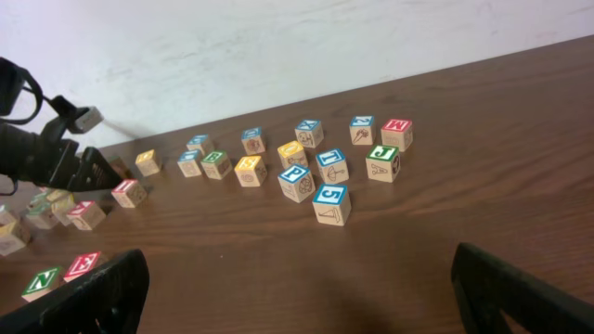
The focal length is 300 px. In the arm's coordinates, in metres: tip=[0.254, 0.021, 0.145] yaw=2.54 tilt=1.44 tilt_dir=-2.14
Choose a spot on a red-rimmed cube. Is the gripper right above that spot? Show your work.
Red-rimmed cube: at (87, 214)
Going straight down, the gripper lands: below the picture
Gap right in the picture ≈ -0.332 m
Gap up in the picture ≈ 0.252 m
Picture right, in the arm's axes = (cos(yaw), sin(yaw)) = (cos(2.54), sin(2.54)) = (-0.824, 0.566)
Picture up, in the arm's axes = (-sin(yaw), cos(yaw)) = (-0.566, -0.824)
Move = gap right * picture right + gap up * picture up = -0.332 * (-0.824, 0.566) + 0.252 * (-0.566, -0.824) = (0.131, -0.396) m
Goal = tip + move = (0.254, 0.021) + (0.131, -0.396) = (0.385, -0.375) m
Length of the move = sqrt(0.131^2 + (-0.396)^2) = 0.417 m
Lined up (within 0.02 m)? 0.417 >= 0.02, so no
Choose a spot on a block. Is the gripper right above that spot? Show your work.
Block: at (396, 130)
Going straight down, the gripper lands: below the picture
Gap right in the picture ≈ 0.100 m
Gap up in the picture ≈ 0.281 m
Picture right, in the arm's axes = (cos(yaw), sin(yaw)) = (cos(2.54), sin(2.54)) = (-0.824, 0.566)
Picture up, in the arm's axes = (-sin(yaw), cos(yaw)) = (-0.566, -0.824)
Move = gap right * picture right + gap up * picture up = 0.100 * (-0.824, 0.566) + 0.281 * (-0.566, -0.824) = (-0.241, -0.175) m
Goal = tip + move = (0.254, 0.021) + (-0.241, -0.175) = (0.013, -0.154) m
Length of the move = sqrt((-0.241)^2 + (-0.175)^2) = 0.298 m
Lined up (within 0.02 m)? 0.298 >= 0.02, so no
